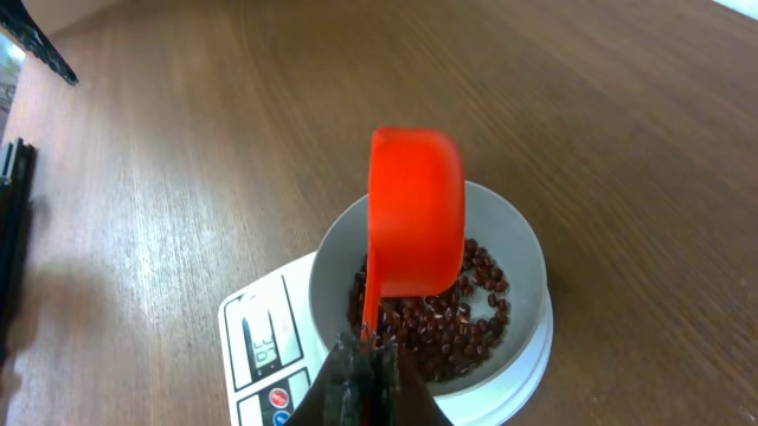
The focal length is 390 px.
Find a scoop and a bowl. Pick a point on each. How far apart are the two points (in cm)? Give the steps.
Scoop: at (417, 194), depth ~ 10.6 cm
Bowl: at (499, 226), depth ~ 21.6 cm
Gap in the image plane ~ 5.9 cm
Depth gap = 21.6 - 10.6 = 11.0 cm
Straight-line distance = sqrt(gap in the image plane**2 + depth gap**2) = sqrt(5.9**2 + 11.0**2) = 12.5 cm
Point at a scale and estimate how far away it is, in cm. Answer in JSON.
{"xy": [272, 349], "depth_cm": 26.5}
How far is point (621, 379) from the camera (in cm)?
22.4
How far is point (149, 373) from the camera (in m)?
0.30
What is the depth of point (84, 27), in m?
0.72
